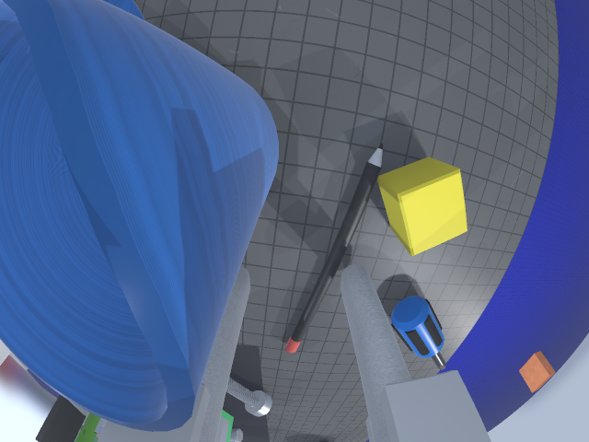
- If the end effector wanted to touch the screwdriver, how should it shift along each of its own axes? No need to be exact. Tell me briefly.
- Estimate: 7 cm right, 3 cm down and 1 cm back.
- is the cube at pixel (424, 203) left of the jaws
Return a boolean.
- false
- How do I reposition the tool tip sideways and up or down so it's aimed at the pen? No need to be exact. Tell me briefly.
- Approximately 2 cm right and 2 cm up.
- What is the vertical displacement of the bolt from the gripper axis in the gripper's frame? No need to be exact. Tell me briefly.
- Around 12 cm down, I think.
